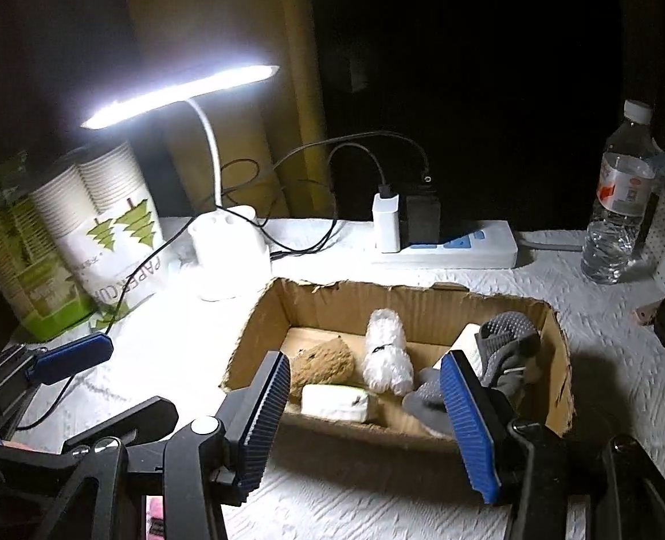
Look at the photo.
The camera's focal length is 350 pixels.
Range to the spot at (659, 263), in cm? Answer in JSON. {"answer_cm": 31.5}
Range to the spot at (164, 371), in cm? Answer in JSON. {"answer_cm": 35.0}
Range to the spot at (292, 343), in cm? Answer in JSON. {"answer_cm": 35.4}
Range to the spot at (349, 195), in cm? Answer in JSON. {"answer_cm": 66.1}
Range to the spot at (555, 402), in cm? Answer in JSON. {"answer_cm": 21.4}
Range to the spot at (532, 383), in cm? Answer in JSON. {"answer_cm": 26.7}
